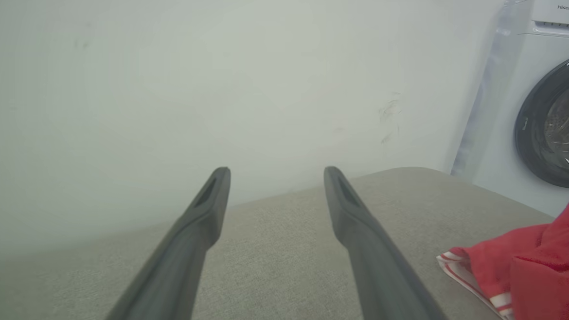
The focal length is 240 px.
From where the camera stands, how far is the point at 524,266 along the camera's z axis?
0.207 m

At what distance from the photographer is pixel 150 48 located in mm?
395

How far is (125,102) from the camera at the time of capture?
0.404 m

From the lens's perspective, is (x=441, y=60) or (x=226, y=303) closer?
(x=226, y=303)

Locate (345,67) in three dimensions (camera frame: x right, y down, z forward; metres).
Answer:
(0.154, -0.235, 0.597)

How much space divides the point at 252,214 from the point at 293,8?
42.1 centimetres

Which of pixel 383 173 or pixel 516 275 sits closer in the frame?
pixel 516 275

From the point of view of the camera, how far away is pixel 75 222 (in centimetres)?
42.2

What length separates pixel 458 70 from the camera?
790 mm

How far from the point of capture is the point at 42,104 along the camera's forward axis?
35.0 centimetres

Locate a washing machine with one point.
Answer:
[553,111]

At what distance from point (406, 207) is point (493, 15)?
0.856 metres

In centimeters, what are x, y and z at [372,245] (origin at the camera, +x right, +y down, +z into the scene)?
(2.6, 2.5, 7.0)

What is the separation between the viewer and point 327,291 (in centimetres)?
24.3

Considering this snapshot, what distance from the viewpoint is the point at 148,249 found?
11.86 inches

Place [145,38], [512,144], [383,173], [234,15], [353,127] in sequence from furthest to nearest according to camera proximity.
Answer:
[512,144], [353,127], [383,173], [234,15], [145,38]

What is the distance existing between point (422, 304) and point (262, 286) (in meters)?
0.221

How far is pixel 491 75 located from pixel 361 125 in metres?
0.563
